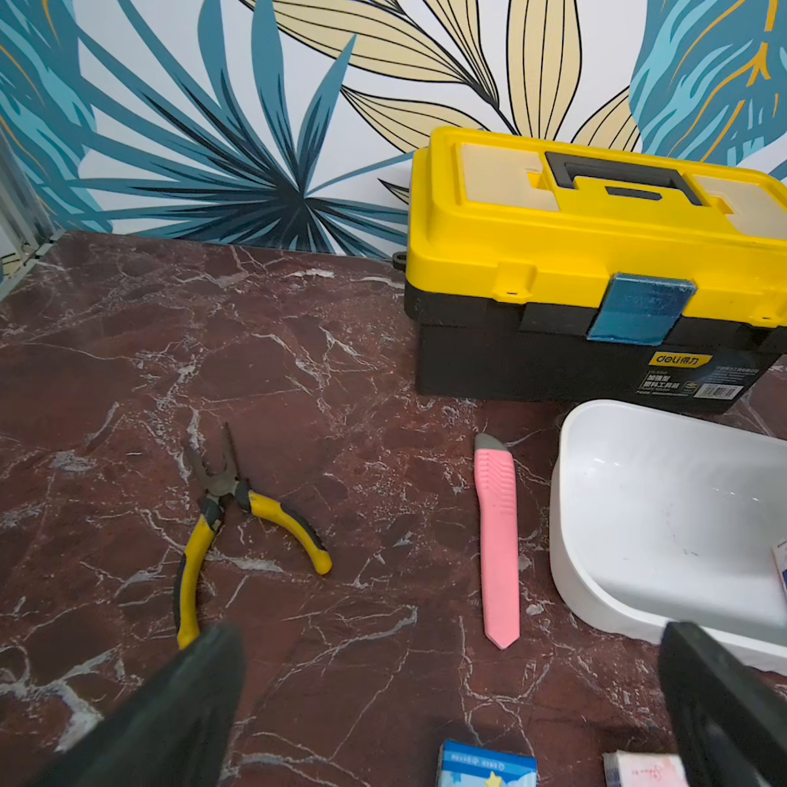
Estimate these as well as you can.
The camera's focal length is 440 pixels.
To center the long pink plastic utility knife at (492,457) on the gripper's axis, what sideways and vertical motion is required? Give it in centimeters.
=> 3.7 centimeters right, 12.9 centimeters down.
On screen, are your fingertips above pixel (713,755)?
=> Yes.
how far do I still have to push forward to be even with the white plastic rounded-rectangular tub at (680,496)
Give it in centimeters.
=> 24.8 centimeters.
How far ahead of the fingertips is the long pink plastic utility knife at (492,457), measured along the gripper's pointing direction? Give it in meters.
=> 0.251 meters.
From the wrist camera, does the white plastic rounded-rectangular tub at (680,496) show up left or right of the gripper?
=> Right.
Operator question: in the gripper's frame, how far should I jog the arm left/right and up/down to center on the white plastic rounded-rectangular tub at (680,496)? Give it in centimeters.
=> 20.5 centimeters right, 16.6 centimeters down.
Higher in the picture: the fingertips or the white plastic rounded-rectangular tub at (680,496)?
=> The white plastic rounded-rectangular tub at (680,496).
